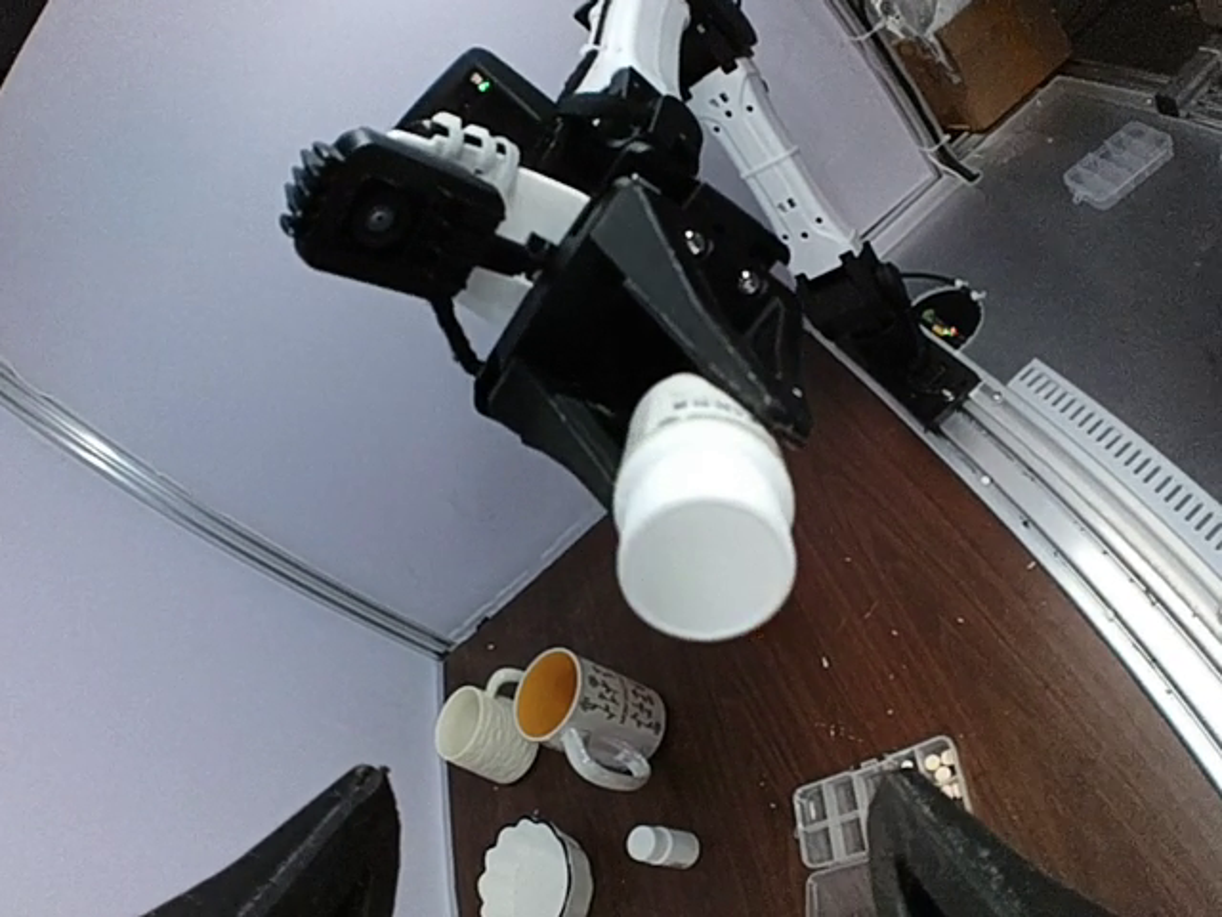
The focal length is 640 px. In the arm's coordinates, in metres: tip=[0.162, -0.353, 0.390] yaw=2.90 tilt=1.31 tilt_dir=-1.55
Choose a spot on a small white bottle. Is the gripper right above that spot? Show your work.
Small white bottle: pixel (655, 845)
Going straight down, the gripper lands at: (1056, 874)
Error right in the picture ≈ -0.274 m
Error up in the picture ≈ 0.081 m
Picture right, in the arm's axes = (cos(yaw), sin(yaw)) = (cos(2.90), sin(2.90)) = (-0.971, 0.239)
Picture up, in the arm's axes = (-sin(yaw), cos(yaw)) = (-0.239, -0.971)
Move = error right × picture right + error up × picture up = -0.274 × (-0.971, 0.239) + 0.081 × (-0.239, -0.971) = (0.247, -0.144) m
Goal = tip + move = (0.162, -0.353) + (0.247, -0.144) = (0.409, -0.497) m
Length of the move = √(0.247² + (-0.144)²) = 0.286 m
Lined up (within 0.02 m)? 0.286 ≥ 0.02, so no
